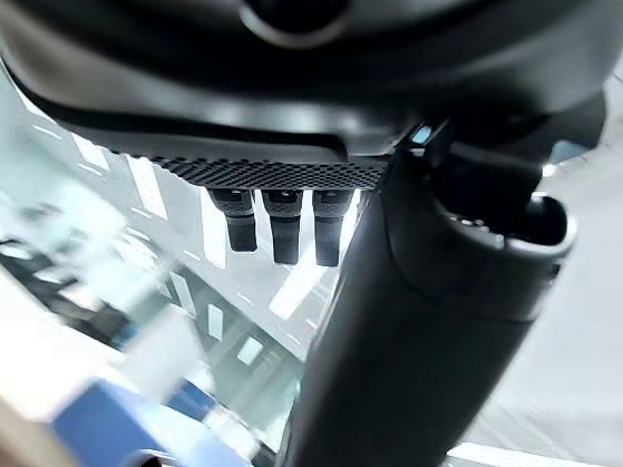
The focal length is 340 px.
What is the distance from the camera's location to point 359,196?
15.3cm

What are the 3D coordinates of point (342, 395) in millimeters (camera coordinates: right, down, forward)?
(6, 32, 65)

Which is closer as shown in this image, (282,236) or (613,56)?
(613,56)

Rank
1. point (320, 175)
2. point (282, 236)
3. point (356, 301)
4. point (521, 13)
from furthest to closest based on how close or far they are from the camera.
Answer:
point (282, 236)
point (320, 175)
point (356, 301)
point (521, 13)

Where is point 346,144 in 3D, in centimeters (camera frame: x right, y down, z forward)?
(0.6, -1.5, 5.7)

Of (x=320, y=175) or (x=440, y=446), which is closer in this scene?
(x=440, y=446)

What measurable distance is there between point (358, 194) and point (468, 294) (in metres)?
0.109

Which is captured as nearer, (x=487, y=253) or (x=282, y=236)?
(x=487, y=253)

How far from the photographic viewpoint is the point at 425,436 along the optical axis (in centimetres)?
6.3

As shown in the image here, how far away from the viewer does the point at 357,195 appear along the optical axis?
15.6 cm

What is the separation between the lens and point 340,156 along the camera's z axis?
0.063 m

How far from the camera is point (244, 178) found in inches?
3.82

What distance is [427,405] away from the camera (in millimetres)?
59

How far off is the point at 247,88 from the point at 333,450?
73 millimetres

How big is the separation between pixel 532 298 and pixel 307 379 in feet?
0.165

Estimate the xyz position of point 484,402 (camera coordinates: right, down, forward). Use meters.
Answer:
(0.031, 0.030, 0.059)

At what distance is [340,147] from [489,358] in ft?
0.140

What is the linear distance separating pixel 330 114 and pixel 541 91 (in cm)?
2.9

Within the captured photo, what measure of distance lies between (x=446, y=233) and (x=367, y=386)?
3.3cm

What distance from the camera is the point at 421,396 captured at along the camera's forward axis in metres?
0.059

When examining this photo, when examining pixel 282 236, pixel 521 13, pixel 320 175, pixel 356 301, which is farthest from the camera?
pixel 282 236

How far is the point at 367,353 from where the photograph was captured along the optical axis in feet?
0.196

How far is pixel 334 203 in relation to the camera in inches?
5.85
